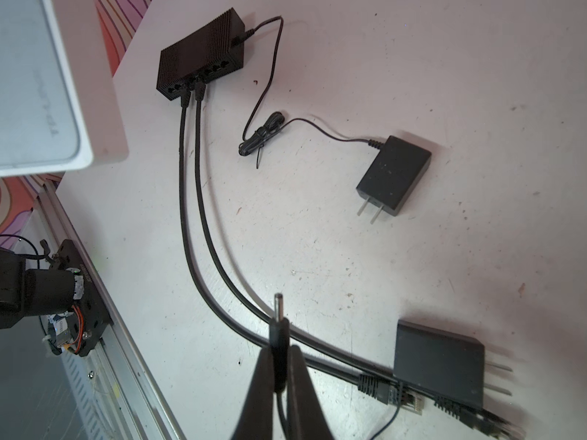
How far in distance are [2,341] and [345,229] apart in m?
0.709

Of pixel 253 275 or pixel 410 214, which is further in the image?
pixel 253 275

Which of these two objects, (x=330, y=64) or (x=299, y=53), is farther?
(x=299, y=53)

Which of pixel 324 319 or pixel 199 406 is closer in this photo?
pixel 324 319

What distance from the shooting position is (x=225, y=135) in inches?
12.42

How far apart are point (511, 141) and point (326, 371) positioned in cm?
21.9

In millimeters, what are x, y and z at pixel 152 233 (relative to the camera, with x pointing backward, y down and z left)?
(-337, 18, 201)

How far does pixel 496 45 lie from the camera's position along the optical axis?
0.692ft

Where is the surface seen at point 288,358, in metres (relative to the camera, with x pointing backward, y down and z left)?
(-0.086, 0.045, 0.002)

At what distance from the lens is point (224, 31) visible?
315mm

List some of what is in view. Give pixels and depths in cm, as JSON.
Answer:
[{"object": "black switch", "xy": [201, 53], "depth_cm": 32.6}, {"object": "plug", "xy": [277, 329], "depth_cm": 9.4}, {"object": "table", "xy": [473, 95], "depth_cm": 21.0}]

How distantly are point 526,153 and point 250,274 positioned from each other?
24.6 centimetres

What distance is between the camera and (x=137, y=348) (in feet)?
1.005

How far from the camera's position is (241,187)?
0.288 m

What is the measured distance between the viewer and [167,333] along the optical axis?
291 millimetres

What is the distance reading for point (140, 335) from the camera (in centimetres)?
30.8

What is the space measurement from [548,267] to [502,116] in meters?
0.107

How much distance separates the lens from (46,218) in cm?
48.0
